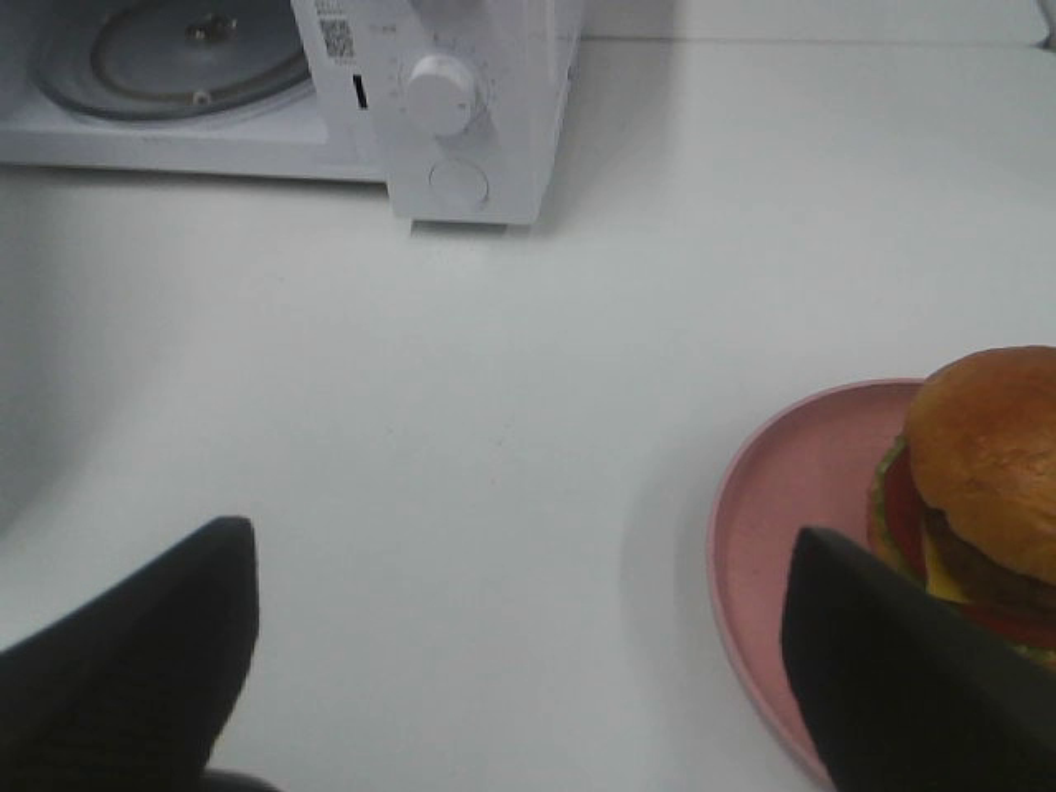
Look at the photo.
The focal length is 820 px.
1. If a robot told to pick up whichever of the round button located at (441, 94) or the burger is on the right grabbed the wrong one, which did it grab?
the round button
2. With y growing downward, would a filter keeping objects whose y is smaller than the y of the round button located at (441, 94) keep the burger?
no
3. Suppose someone pokes the pink plate located at (801, 471) so it slides left in the picture; does it go toward the centre or away from the centre of the frame?
toward the centre
4. If a laser dot intended for the round button located at (441, 94) fell on the burger, would the dot be off to the right or left of where it should be?
right
5. If a level laser beam moves downward across the image from its top, which of the burger or the round button located at (441, 94) does it cross first?
the round button
